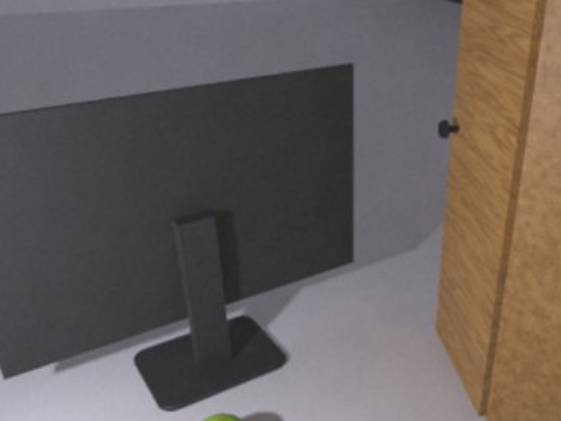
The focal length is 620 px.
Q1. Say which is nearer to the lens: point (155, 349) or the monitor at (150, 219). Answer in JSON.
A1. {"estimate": "monitor at (150, 219)"}

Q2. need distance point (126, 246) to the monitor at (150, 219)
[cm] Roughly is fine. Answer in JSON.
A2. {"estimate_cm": 5}

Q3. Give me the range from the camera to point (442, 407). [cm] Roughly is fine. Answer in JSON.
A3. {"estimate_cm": 93}

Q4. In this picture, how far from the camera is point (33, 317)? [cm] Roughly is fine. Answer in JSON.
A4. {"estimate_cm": 90}

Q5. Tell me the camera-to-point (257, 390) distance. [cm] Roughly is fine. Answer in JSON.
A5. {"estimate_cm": 100}

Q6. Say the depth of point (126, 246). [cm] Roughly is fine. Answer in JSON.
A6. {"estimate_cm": 92}

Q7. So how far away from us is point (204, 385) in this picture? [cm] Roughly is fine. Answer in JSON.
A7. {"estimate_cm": 100}

